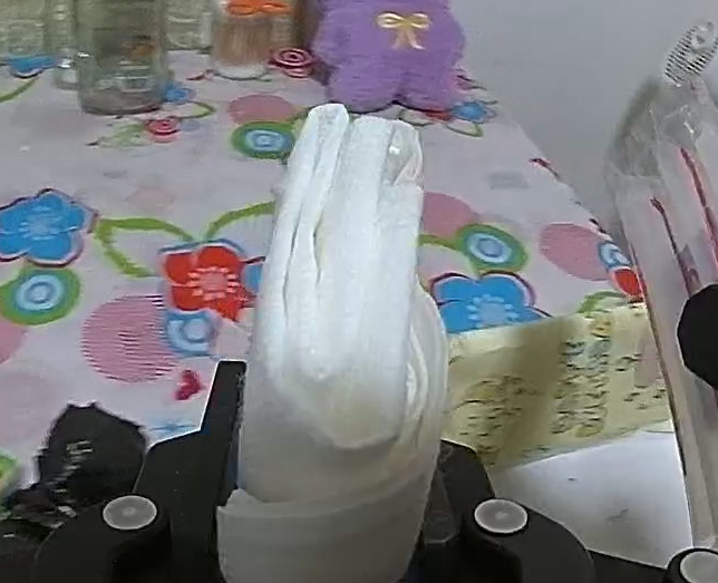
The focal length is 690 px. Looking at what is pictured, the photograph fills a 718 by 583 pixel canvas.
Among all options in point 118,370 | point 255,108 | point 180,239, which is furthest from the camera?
point 255,108

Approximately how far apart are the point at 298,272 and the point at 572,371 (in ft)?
0.676

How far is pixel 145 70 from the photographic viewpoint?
20.04 inches

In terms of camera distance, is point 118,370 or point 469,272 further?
point 469,272

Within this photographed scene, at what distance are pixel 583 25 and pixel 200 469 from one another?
79.2 cm

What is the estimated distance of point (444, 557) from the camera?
7.9 centimetres

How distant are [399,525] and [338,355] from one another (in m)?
0.021

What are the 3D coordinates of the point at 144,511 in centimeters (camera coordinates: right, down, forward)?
(-2.6, 2.8, 7.9)

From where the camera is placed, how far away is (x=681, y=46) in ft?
2.268

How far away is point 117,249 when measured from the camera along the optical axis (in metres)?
0.402

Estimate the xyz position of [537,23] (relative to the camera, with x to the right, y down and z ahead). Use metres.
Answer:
(0.211, -0.301, 0.730)

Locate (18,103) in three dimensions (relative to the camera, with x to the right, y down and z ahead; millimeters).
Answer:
(-294, -158, 526)

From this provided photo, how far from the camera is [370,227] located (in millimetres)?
86

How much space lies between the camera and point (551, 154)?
0.861 meters

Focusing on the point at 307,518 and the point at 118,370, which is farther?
the point at 118,370

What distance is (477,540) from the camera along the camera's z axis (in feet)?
0.260

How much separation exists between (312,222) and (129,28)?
468 millimetres

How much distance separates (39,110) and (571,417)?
47.3cm

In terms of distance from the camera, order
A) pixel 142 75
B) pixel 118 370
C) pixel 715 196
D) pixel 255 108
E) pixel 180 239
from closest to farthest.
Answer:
1. pixel 715 196
2. pixel 118 370
3. pixel 180 239
4. pixel 142 75
5. pixel 255 108

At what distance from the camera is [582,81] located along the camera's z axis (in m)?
0.799

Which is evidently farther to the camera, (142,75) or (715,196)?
(142,75)

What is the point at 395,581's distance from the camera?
3.20 inches

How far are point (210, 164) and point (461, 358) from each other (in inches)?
12.10
